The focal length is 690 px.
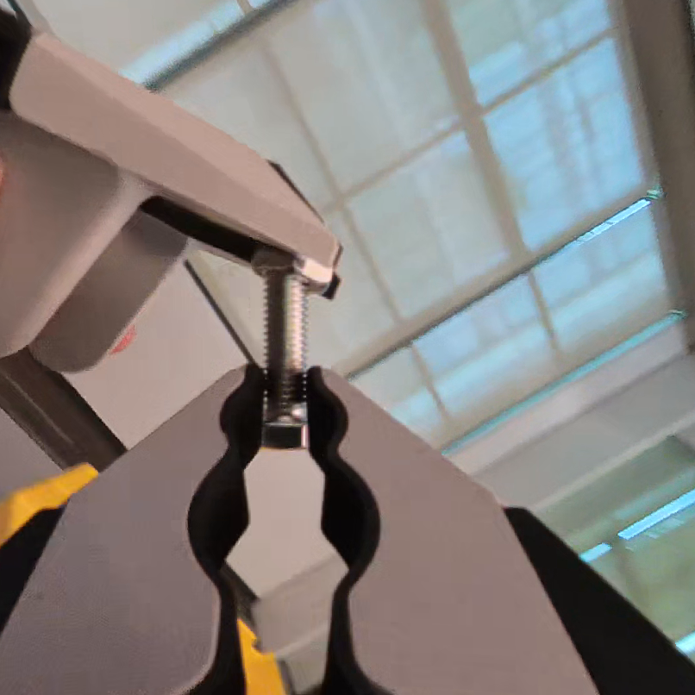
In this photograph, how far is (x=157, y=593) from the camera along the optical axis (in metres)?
0.077

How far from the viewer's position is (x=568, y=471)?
3.631 metres

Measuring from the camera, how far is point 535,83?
3.176 meters

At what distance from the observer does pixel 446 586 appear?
8.1 centimetres

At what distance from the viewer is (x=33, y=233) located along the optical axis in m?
0.132

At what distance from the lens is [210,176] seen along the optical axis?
12.9 centimetres

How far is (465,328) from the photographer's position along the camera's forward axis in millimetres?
3562

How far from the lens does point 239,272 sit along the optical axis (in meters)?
3.063

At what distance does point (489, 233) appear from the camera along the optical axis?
339.4 centimetres
